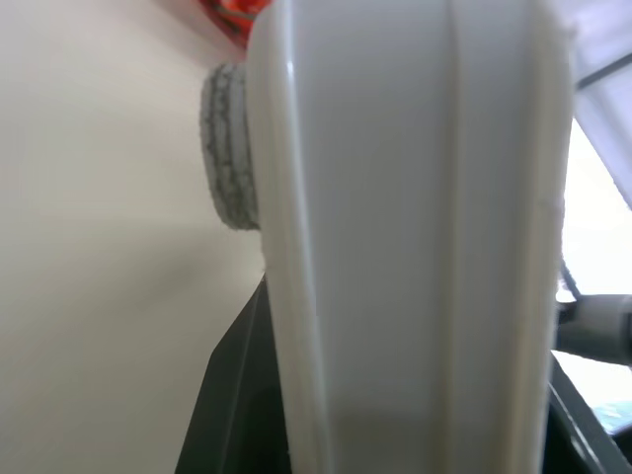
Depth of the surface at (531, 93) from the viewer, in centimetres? 5.0 centimetres.
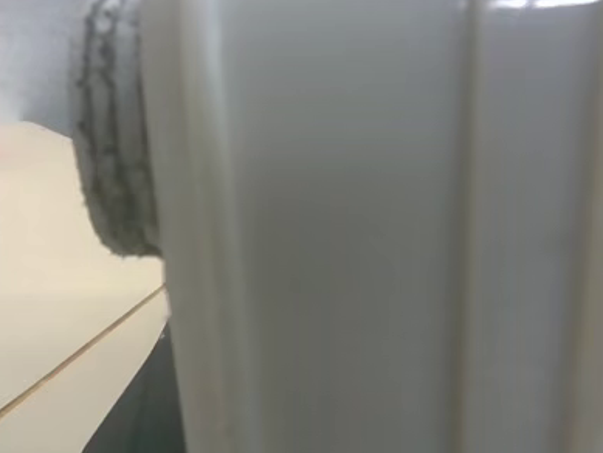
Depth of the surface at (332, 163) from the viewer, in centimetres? 5.5 centimetres.
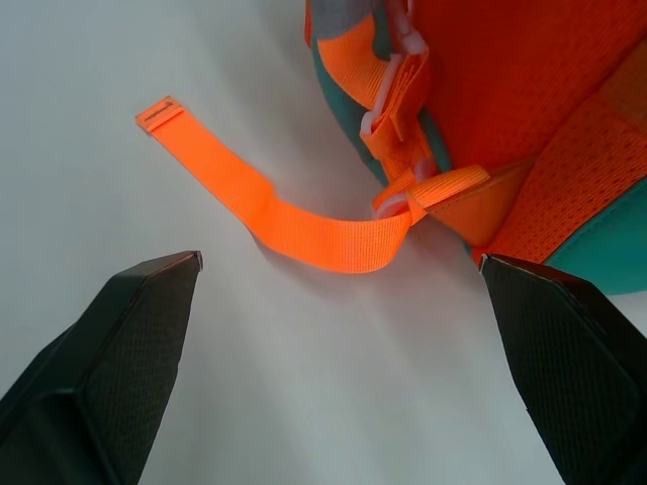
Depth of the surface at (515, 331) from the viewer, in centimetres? 8.6 centimetres.
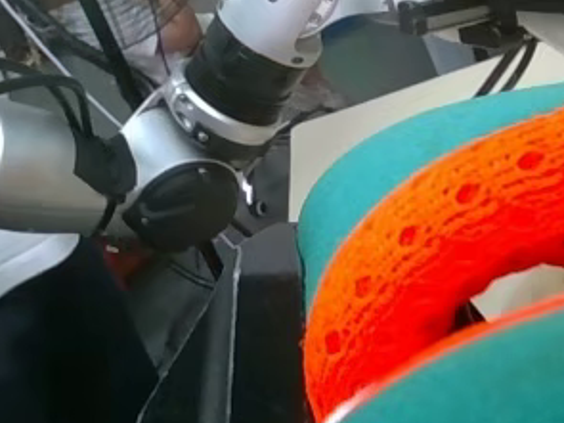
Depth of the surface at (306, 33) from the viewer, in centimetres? 35.9 centimetres.
